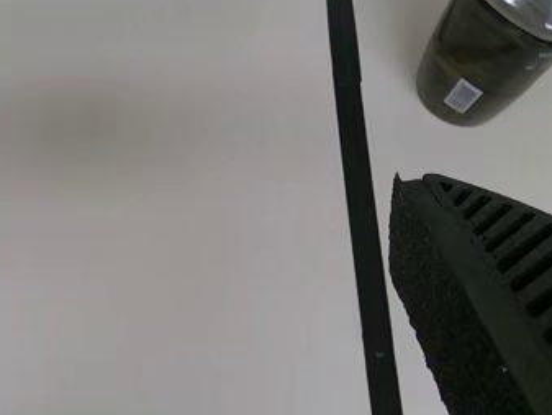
From the camera, how far is the point at column 82, row 82 in millimeters? Answer: 418
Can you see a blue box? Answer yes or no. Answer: no
Determine whether the point at column 480, row 278 or the bottle is closer to the camera. Answer: point at column 480, row 278
